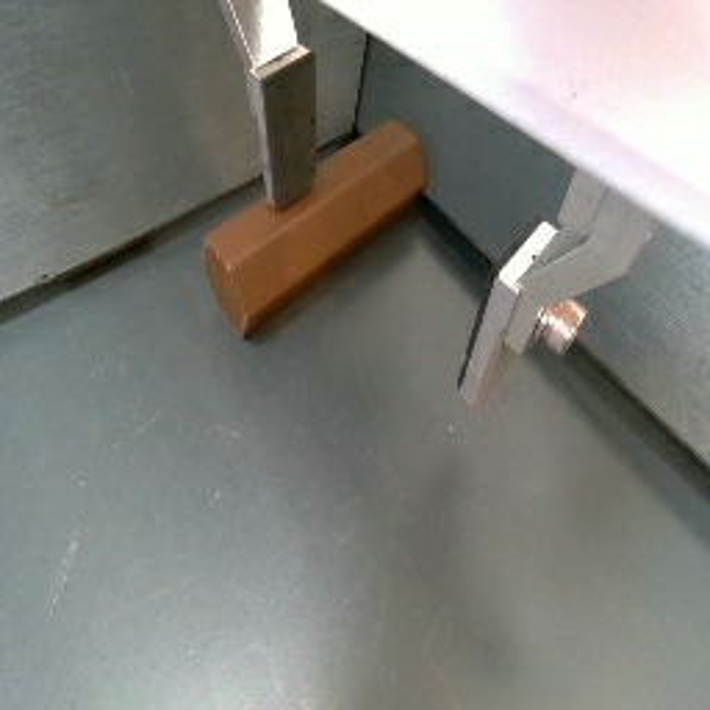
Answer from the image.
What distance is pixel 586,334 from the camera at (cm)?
approx. 16.1 cm
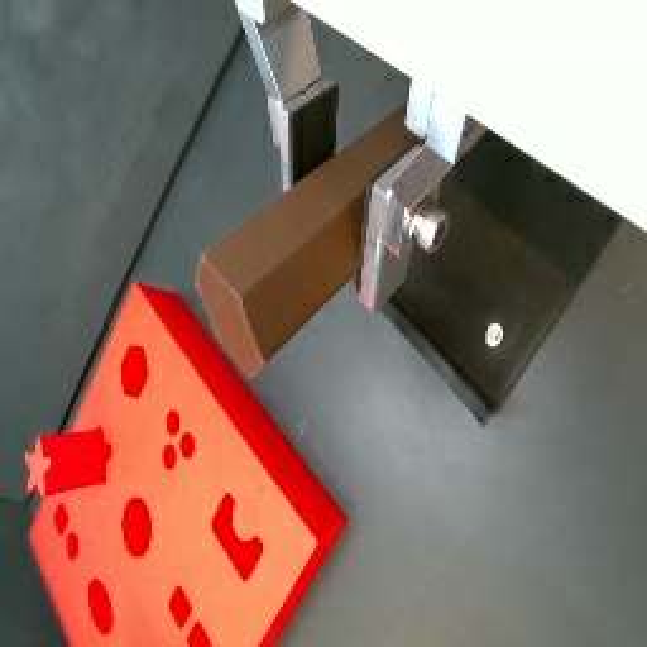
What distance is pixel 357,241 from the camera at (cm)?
approx. 13.2 cm
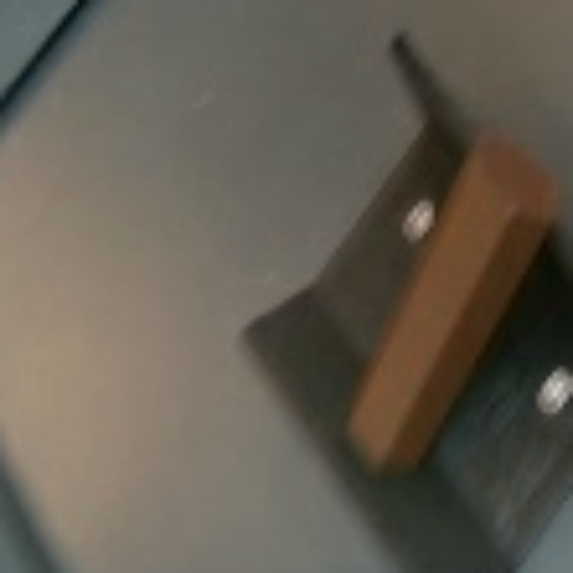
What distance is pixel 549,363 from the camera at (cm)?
approx. 30.9 cm
